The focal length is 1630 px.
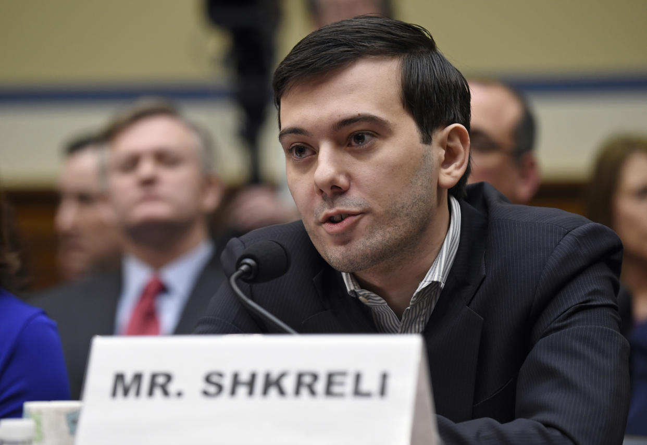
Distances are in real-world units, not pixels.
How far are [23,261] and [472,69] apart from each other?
5857 millimetres

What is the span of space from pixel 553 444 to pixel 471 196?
4.14 ft

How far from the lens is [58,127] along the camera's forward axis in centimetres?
1061

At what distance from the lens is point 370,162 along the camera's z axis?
9.27ft

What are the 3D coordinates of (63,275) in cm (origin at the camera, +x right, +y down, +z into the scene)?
(-153, 31, 962)

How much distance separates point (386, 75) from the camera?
2902 mm

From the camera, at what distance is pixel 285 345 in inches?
79.5

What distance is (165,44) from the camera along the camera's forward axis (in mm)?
10656

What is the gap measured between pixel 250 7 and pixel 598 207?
6.38 ft

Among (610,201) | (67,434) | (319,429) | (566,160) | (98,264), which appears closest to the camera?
(319,429)

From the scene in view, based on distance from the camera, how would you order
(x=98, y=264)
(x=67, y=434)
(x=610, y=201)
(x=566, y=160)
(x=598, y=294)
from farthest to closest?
1. (x=566, y=160)
2. (x=98, y=264)
3. (x=610, y=201)
4. (x=598, y=294)
5. (x=67, y=434)

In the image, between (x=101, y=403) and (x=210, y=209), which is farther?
(x=210, y=209)

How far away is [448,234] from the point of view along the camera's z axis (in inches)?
125

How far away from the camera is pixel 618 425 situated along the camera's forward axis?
257 centimetres

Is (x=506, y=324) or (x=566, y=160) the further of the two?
(x=566, y=160)

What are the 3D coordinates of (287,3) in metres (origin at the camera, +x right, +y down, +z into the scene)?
(-0.20, -1.21, 9.05)

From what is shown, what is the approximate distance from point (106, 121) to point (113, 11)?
32.6 inches

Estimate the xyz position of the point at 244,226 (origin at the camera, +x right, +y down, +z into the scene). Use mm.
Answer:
(-304, 17, 6297)

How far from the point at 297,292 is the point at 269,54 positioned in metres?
4.14

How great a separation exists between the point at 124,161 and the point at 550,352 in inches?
135

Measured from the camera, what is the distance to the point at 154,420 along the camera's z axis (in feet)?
6.61

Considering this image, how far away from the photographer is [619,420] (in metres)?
2.57

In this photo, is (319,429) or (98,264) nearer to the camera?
(319,429)
